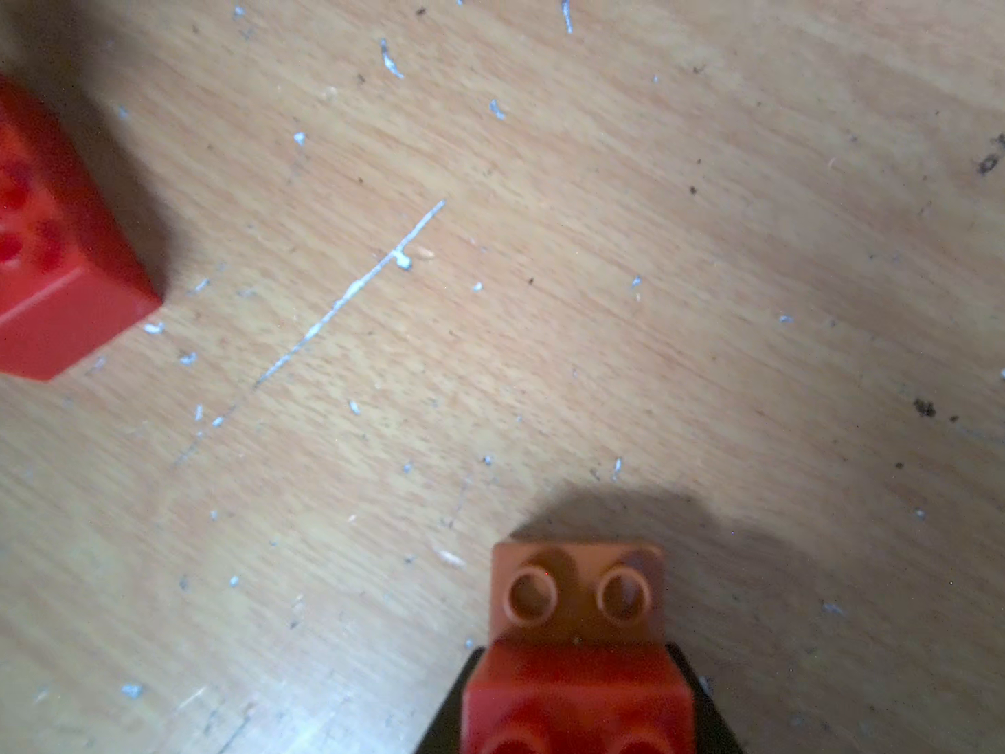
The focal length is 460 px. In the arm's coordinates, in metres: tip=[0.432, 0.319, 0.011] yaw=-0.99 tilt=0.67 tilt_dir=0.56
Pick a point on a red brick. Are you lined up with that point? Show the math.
Red brick: at (576, 743)
Going straight down, the gripper lands at: (565, 671)
Offset right in the picture ≈ 0.001 m
Offset up in the picture ≈ -0.001 m
Picture right, in the arm's axes = (cos(yaw), sin(yaw)) = (cos(-0.99), sin(-0.99)) = (0.549, -0.836)
Picture up, in the arm's axes = (-sin(yaw), cos(yaw)) = (0.836, 0.549)
Move = offset right · picture right + offset up · picture up = 0.001 · (0.549, -0.836) + (-0.001) · (0.836, 0.549) = (0.000, -0.001) m
Target = tip + move = (0.432, 0.319) + (0.000, -0.001) = (0.432, 0.318) m
Distance to move = √(0.000² + (-0.001)²) = 0.001 m
Lined up (within 0.02 m)? 0.001 < 0.02, so yes
